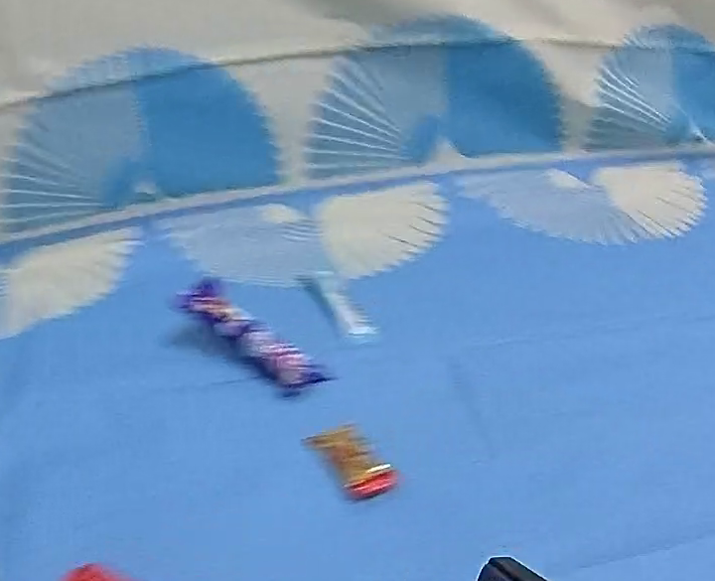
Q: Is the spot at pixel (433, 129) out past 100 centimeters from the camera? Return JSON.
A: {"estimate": false}
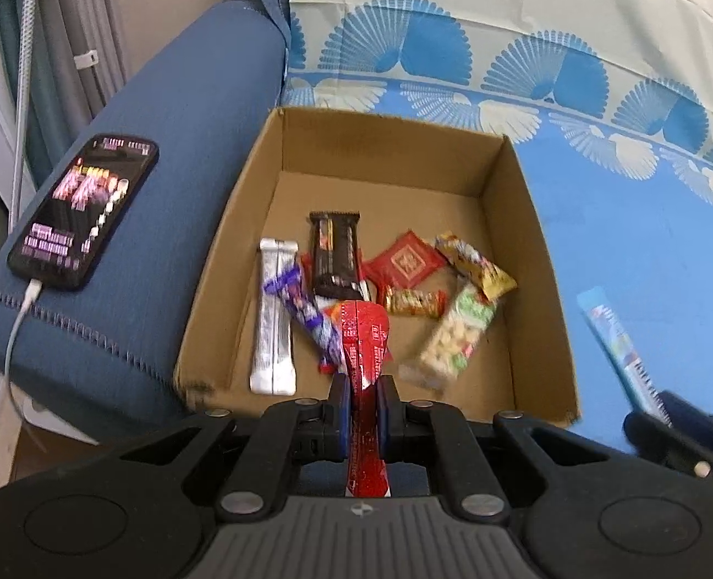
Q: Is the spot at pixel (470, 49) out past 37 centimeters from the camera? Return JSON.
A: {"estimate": true}
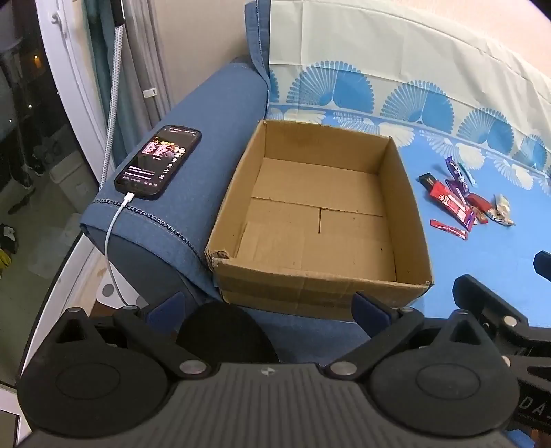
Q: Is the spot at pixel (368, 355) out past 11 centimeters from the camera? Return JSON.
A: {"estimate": false}
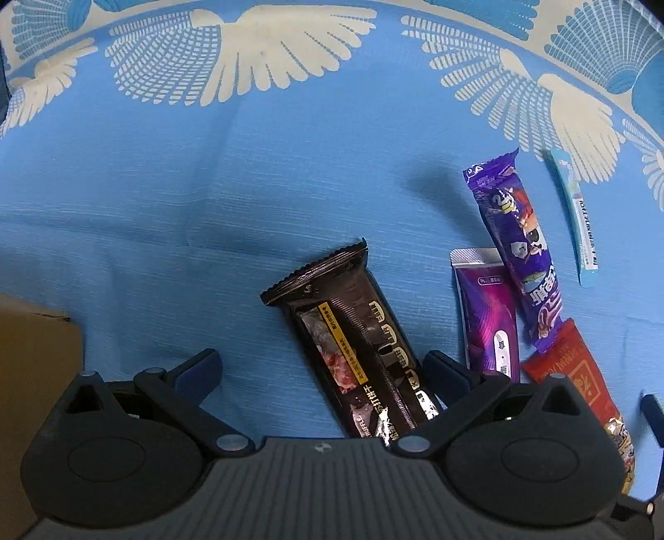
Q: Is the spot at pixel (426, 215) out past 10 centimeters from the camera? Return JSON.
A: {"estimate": true}
